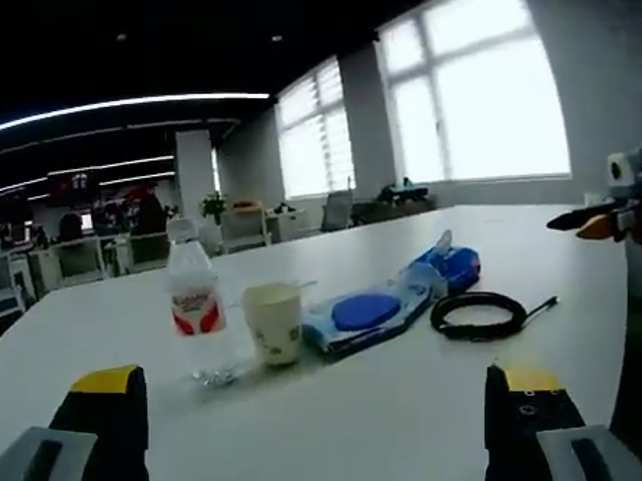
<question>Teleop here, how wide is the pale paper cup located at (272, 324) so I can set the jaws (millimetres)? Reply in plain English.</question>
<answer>In reality, the pale paper cup located at (272, 324) is 56 mm wide.</answer>
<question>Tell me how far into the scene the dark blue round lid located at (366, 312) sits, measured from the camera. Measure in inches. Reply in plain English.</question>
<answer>From where the picture was taken, the dark blue round lid located at (366, 312) is about 15.9 in away.</answer>
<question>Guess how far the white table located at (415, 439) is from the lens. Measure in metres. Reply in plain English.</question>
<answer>Measured from the camera, the white table located at (415, 439) is 0.184 m away.</answer>
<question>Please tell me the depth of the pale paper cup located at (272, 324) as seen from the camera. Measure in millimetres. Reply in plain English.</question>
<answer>From where the picture was taken, the pale paper cup located at (272, 324) is about 306 mm away.</answer>
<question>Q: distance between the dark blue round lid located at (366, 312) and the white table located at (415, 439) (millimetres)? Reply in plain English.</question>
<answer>The dark blue round lid located at (366, 312) and the white table located at (415, 439) are 224 mm apart.</answer>
